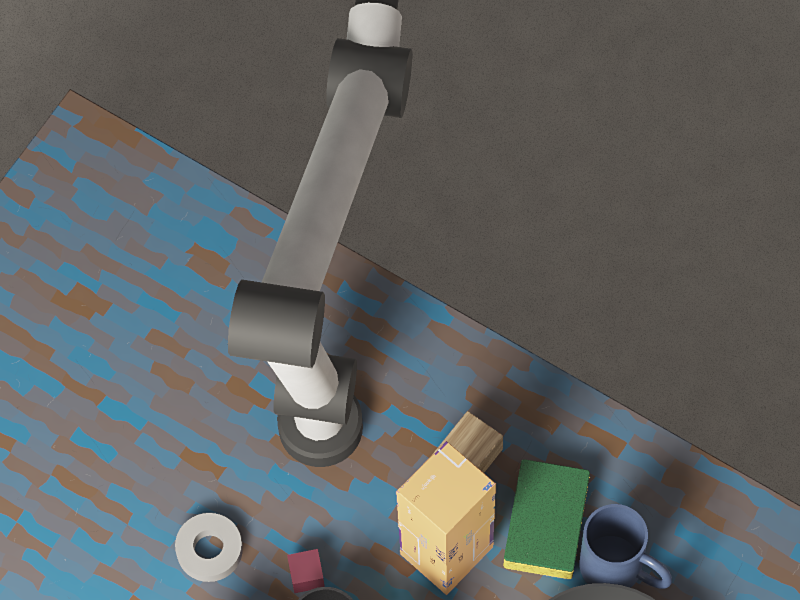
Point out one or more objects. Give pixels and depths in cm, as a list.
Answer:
- box (446, 517): 271.9 cm
- sponge (546, 519): 289.6 cm

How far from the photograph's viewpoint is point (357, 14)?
2753 mm

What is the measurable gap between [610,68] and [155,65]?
2.259 feet

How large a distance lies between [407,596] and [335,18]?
1.526 metres

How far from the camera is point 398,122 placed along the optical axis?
415.9 cm

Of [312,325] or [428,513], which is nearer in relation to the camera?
[312,325]

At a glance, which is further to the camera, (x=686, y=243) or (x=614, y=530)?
(x=686, y=243)

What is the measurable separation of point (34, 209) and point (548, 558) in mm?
701

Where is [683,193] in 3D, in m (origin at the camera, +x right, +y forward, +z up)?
(0.419, 4.104, 0.158)

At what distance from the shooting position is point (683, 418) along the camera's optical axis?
156.10 inches

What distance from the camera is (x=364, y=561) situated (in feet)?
9.564

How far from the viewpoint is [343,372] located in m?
2.829

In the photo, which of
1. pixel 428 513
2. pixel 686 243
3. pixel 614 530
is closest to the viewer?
pixel 428 513

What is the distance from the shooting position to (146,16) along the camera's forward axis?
4238 mm

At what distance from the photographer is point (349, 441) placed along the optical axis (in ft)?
9.619

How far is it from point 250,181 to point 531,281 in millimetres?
446

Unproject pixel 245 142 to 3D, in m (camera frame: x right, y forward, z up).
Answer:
(-0.231, 4.151, 0.236)

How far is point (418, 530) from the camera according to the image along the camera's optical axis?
2.782 m
